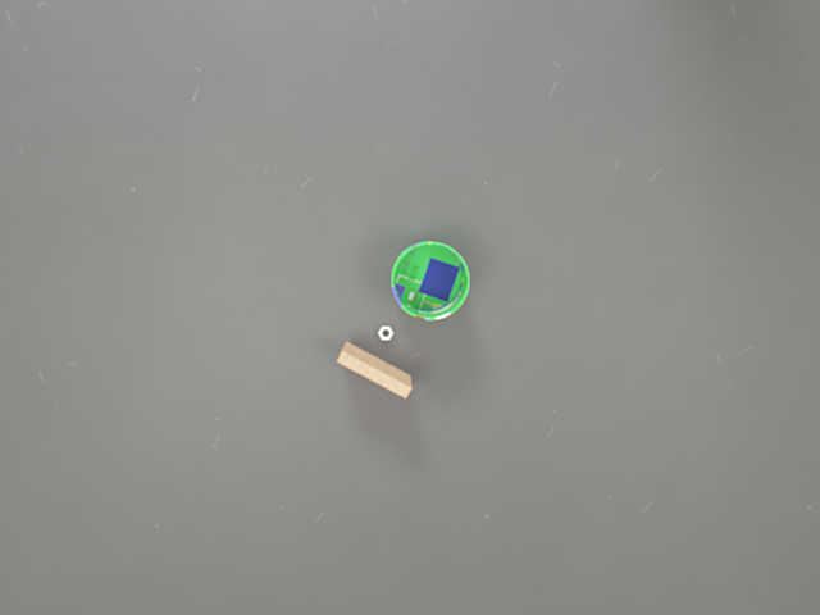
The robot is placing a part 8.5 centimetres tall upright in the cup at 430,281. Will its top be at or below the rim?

no

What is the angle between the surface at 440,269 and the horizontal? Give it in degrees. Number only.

0

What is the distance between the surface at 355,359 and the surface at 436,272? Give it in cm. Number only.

9.1

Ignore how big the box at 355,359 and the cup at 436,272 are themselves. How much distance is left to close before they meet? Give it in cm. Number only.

4.7

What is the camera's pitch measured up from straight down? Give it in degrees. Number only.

7

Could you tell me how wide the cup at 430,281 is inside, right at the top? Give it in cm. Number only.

5.2

